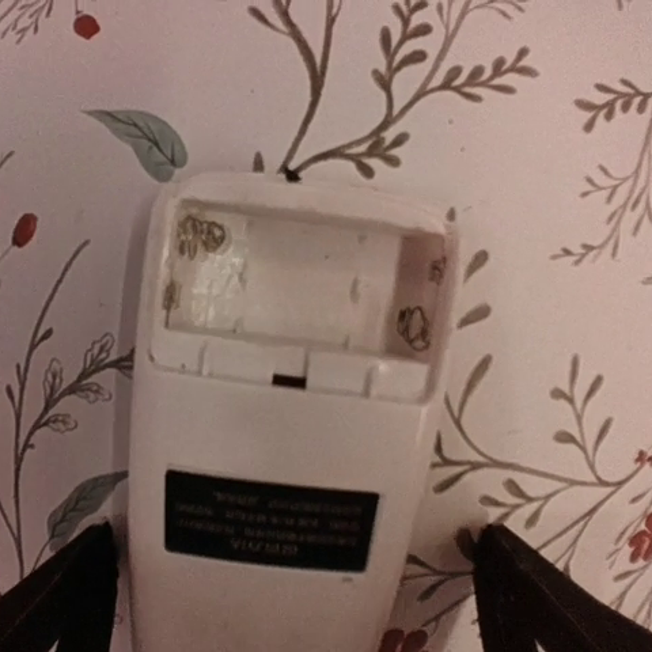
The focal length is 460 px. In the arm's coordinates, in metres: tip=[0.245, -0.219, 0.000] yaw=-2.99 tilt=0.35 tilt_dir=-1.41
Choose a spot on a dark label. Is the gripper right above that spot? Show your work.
Dark label: pixel (226, 519)
Where the gripper would land: (295, 554)
Offset right in the image ≈ -0.012 m
Offset up in the image ≈ 0.018 m
Image right, in the arm's axes = (cos(yaw), sin(yaw)) = (cos(-2.99), sin(-2.99)) = (-0.989, -0.151)
Image up, in the arm's axes = (-sin(yaw), cos(yaw)) = (0.151, -0.989)
Move = offset right * image right + offset up * image up = -0.012 * (-0.989, -0.151) + 0.018 * (0.151, -0.989) = (0.015, -0.016) m
Goal = tip + move = (0.245, -0.219) + (0.015, -0.016) = (0.260, -0.235) m
Distance to move = sqrt(0.015^2 + (-0.016)^2) = 0.022 m
Lined up (within 0.02 m)? 0.022 >= 0.02, so no
